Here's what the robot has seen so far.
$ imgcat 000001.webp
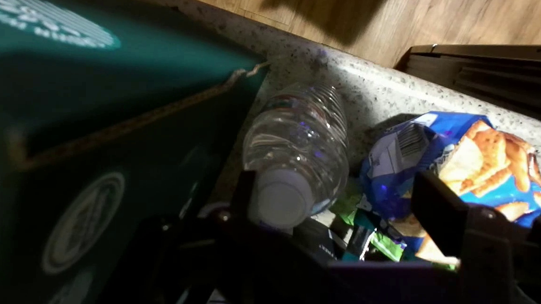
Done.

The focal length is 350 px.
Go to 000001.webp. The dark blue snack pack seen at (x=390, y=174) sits 26.3 centimetres from the camera.
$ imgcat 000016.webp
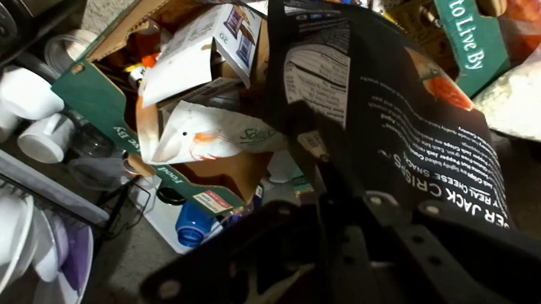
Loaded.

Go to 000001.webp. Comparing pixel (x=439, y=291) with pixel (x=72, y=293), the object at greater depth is pixel (x=72, y=293).
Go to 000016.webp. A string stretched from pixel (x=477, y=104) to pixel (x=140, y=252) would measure 107.0 centimetres.
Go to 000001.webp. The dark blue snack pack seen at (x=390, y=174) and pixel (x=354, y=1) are 96.4 centimetres apart.
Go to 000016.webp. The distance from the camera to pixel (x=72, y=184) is 105.1 centimetres.
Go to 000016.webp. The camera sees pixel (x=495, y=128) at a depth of 44.1 centimetres.
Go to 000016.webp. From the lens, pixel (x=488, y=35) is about 42.1 centimetres away.
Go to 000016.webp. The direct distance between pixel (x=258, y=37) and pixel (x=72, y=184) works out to 74.4 centimetres.
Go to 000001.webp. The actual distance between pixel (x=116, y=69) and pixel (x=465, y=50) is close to 70.5 centimetres.
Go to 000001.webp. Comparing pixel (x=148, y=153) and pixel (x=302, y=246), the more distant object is pixel (x=302, y=246).
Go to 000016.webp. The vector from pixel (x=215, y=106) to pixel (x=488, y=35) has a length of 40.9 centimetres.
